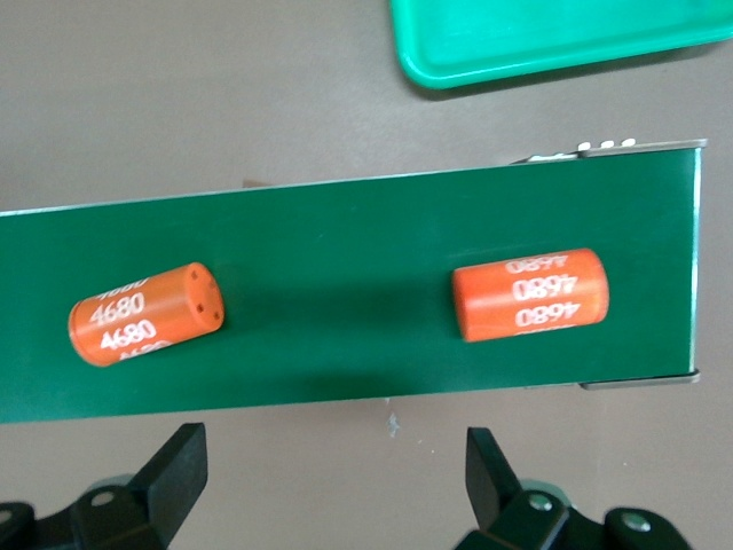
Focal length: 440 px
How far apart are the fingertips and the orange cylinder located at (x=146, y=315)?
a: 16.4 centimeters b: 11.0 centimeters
a
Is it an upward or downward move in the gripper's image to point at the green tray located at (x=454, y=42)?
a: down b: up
b
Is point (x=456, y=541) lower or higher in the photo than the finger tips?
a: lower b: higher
a
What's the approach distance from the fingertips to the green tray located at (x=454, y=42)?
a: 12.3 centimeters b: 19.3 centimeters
b
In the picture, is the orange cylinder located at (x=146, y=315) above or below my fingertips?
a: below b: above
b
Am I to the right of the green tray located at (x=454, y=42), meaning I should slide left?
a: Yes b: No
b
